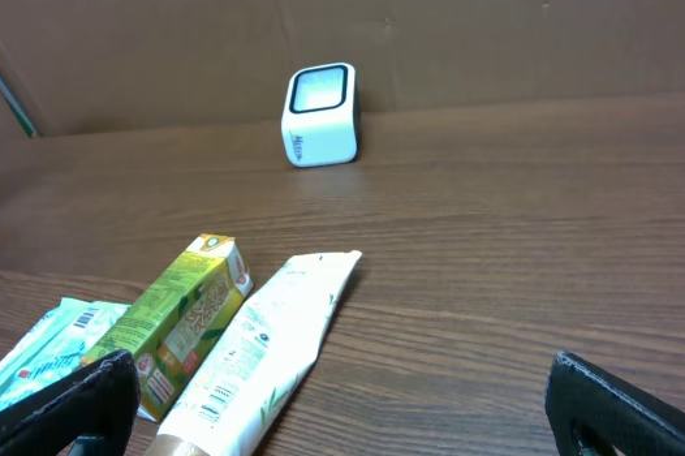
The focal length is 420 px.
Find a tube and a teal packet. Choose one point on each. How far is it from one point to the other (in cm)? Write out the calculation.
Tube: at (261, 358), depth ≈ 27.2 cm
Teal packet: at (41, 360), depth ≈ 31.8 cm
Difference in the image plane ≈ 17.7 cm
Depth difference = 31.8 - 27.2 = 4.6 cm
Straight-line distance = √(difference in the image plane² + depth difference²) = √(17.7² + 4.6²) = 18.3 cm
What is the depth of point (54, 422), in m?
0.069
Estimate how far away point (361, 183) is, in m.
0.485
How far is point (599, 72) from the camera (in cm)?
52.4
